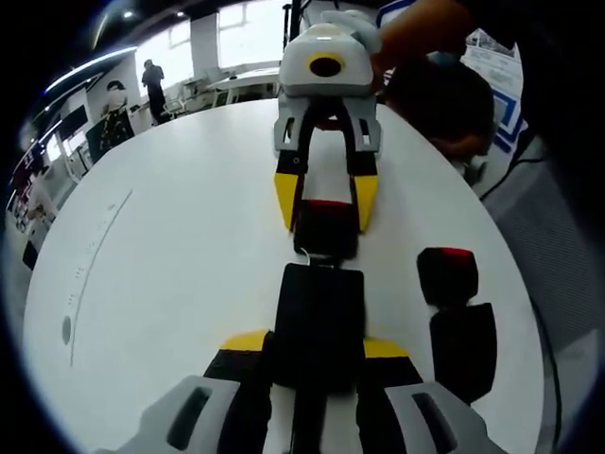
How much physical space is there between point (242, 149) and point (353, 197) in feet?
0.692

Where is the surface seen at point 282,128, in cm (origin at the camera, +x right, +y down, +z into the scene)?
(-2.7, -10.2, 15.6)

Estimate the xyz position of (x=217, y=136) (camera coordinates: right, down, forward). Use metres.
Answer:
(-0.187, -0.209, 0.325)

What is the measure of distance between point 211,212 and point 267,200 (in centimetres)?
6.5

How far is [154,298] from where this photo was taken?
0.135 meters

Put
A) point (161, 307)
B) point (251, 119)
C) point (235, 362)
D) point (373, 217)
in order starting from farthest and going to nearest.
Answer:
point (251, 119) → point (373, 217) → point (161, 307) → point (235, 362)

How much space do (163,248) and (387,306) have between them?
219mm

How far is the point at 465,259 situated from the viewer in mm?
127

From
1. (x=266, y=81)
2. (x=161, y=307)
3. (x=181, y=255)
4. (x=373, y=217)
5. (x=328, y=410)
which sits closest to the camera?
(x=328, y=410)

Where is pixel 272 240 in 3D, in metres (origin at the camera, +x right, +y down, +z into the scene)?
(-0.035, -0.002, 0.177)

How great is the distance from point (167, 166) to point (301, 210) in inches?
11.27

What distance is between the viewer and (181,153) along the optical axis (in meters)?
0.292

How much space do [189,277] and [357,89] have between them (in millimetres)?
219

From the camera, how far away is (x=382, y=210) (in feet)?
0.668

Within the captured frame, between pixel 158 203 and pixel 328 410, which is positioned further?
pixel 158 203

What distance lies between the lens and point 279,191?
16.2cm

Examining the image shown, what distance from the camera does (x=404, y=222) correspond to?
19.5 centimetres

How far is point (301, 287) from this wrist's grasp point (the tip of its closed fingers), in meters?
0.034

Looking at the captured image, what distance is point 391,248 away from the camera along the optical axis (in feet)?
0.572

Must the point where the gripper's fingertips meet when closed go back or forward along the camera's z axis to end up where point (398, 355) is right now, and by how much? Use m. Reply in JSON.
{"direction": "back", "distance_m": 0.036}

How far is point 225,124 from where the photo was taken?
14.49 inches

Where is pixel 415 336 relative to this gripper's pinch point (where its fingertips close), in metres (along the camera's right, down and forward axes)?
(0.075, 0.013, 0.011)

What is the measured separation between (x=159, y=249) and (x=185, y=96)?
13.869 feet

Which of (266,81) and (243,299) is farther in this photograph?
(266,81)

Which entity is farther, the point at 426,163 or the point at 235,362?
the point at 426,163

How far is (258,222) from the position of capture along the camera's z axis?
7.43 inches

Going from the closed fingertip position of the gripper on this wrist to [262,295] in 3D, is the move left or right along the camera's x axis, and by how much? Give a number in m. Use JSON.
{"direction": "left", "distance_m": 0.042}
